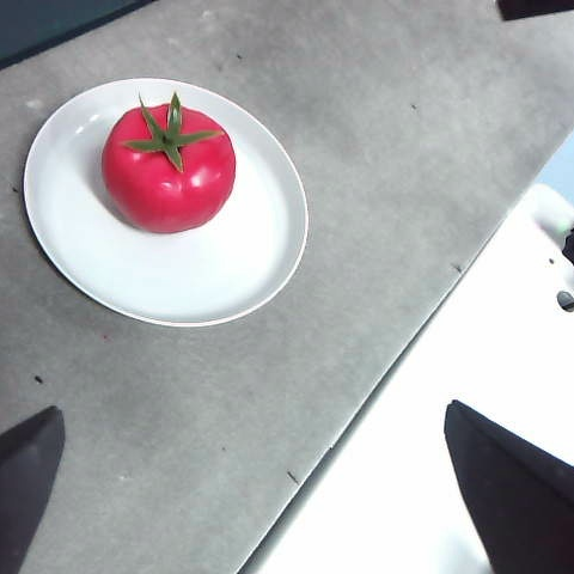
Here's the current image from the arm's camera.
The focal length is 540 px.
Q1. In the wrist cam view, is the tomato @ (x=168, y=166) up or down from where the gripper points, and by how much?
1) 3 cm up 2) 3 cm down
A1. 1)

Q2. How far must the jaws travel forward to reach the level of the tomato @ (x=168, y=166)?
1) 12 cm 2) 3 cm 3) 6 cm 4) 21 cm
A2. 4)

Q3. Does aligning the hand with the tomato @ (x=168, y=166) involve moving right?
1) No 2) Yes
A3. 1)

